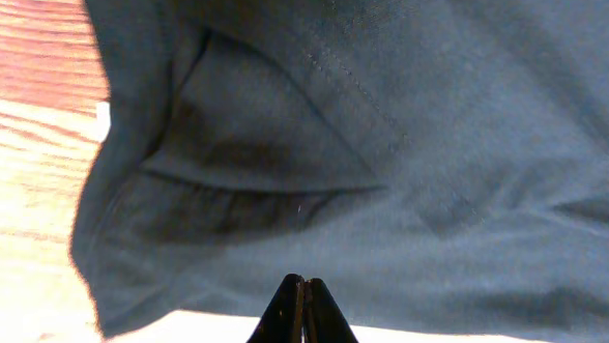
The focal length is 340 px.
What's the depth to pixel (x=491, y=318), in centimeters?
21.2 centimeters
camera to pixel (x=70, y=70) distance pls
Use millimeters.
131 millimeters
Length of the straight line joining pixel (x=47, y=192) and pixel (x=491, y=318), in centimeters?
26.2 centimeters
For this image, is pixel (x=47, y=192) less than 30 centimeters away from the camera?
yes
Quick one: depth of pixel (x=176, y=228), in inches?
6.7 inches
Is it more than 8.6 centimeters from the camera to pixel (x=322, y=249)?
yes
